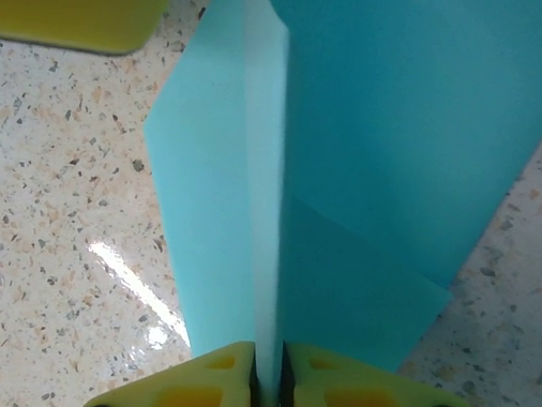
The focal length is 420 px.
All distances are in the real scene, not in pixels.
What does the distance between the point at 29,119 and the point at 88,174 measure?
30 mm

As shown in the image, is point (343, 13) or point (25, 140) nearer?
point (343, 13)

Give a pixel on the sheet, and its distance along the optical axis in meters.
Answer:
(403, 85), 0.106 meters

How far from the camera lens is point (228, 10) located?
119 mm

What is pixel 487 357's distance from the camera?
0.323 feet

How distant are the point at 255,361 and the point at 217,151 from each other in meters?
0.059

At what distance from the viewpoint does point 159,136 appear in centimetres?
12.3

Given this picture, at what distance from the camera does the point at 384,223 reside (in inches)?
4.15

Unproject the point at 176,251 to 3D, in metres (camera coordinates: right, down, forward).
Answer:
(-0.027, 0.014, 0.120)

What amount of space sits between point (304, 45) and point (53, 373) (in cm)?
12.4

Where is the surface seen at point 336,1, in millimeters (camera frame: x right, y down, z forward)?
(17, -54, 112)

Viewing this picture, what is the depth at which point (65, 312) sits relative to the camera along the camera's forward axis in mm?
128

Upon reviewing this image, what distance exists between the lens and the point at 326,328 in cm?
10.6

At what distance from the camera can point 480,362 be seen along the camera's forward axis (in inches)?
3.90

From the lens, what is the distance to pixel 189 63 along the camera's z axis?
12.1 cm

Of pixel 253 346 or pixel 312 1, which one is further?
pixel 312 1

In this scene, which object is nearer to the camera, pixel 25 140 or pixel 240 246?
pixel 240 246

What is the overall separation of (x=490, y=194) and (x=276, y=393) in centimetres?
6.7
